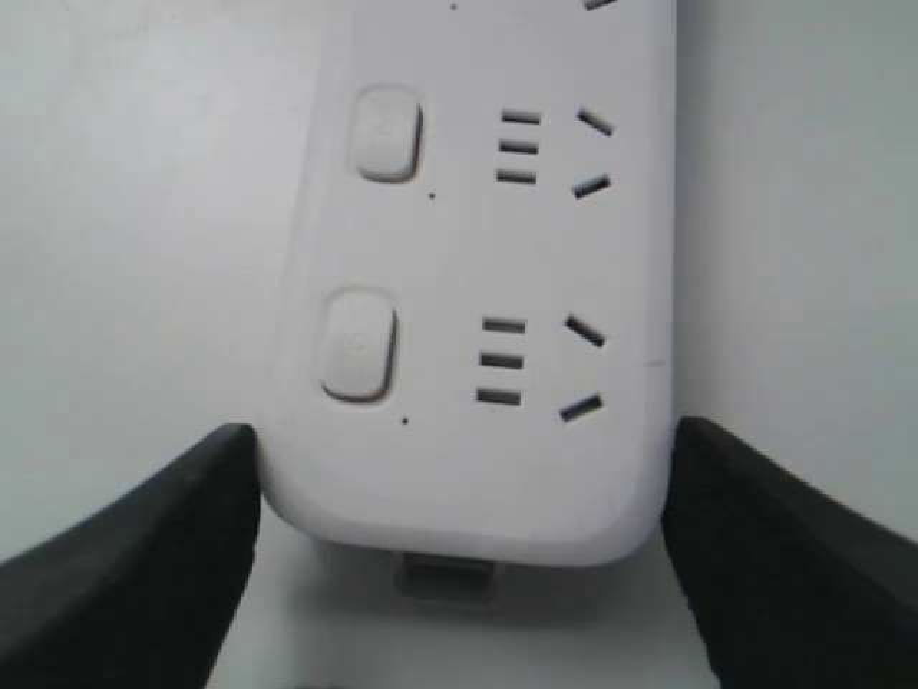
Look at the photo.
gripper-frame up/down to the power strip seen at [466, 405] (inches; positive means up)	+0.9
